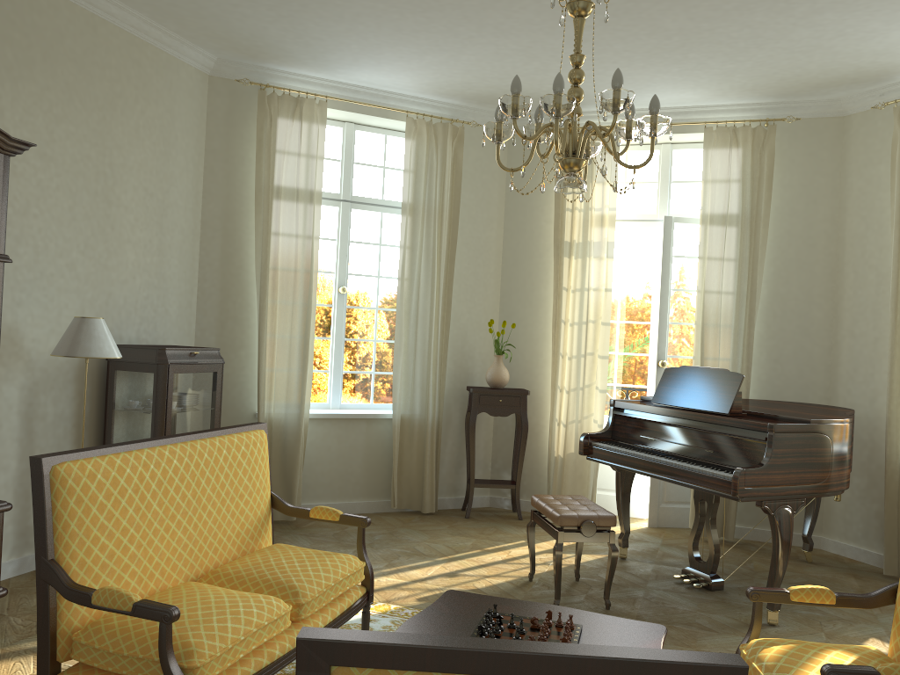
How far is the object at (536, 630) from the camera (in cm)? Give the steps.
Endpoints: (478, 623), (582, 629)
True size ≈ 36.5 cm
Size in pixels = √((582 - 478)² + (629 - 623)²) = 104 px
Focal length ≈ 780 px
Distance from the camera = focal length × true size / size in pixels = 780 × 36.5 / 104 = 273.8 cm
